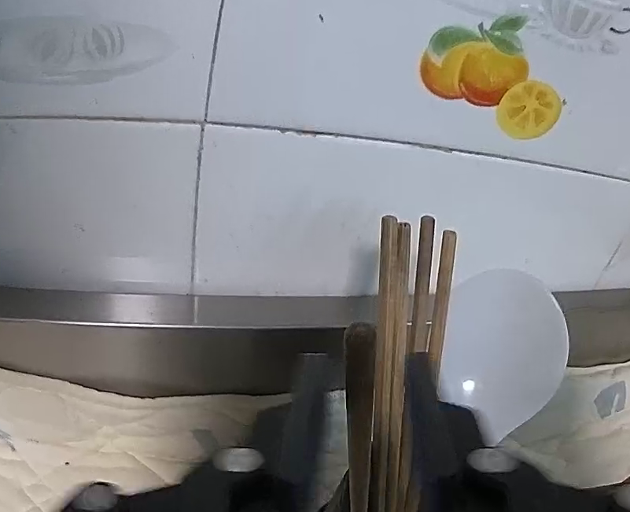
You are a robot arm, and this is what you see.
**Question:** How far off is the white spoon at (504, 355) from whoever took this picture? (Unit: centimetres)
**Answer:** 23.4

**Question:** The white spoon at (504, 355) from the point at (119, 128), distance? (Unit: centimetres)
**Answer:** 22.3

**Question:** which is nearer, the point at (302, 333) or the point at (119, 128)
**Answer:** point at (119, 128)

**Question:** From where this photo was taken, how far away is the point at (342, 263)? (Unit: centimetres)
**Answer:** 29.8

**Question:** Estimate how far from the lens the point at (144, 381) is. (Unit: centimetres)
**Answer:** 29.0

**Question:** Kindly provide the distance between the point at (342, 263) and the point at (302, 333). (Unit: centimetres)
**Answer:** 4.9

